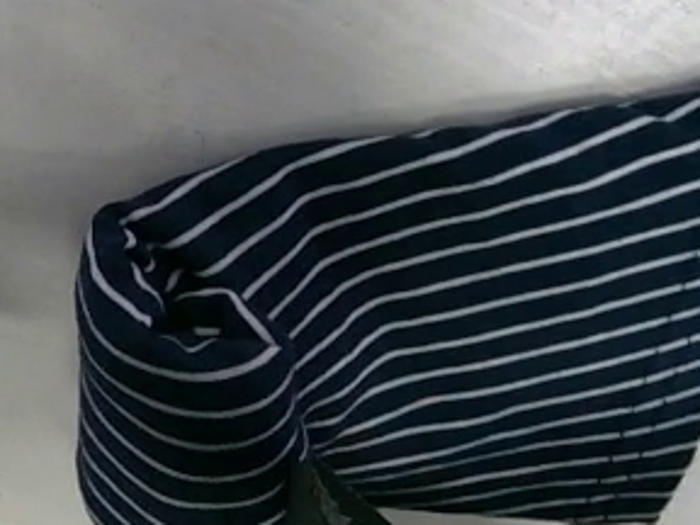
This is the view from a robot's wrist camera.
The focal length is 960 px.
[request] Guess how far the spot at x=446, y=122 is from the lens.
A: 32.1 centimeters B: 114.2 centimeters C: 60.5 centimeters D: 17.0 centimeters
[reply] D
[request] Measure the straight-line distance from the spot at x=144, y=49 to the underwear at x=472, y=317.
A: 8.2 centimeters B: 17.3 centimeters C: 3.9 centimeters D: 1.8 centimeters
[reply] A
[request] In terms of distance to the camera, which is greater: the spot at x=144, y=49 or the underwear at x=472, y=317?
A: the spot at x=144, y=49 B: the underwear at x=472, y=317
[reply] B
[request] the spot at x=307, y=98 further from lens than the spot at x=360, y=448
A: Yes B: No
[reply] B
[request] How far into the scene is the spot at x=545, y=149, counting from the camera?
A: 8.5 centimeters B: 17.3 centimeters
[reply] B
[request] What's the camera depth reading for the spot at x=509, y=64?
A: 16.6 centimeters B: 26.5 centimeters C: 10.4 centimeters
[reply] A
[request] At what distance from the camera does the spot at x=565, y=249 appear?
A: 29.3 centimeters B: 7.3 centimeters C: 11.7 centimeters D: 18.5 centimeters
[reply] D
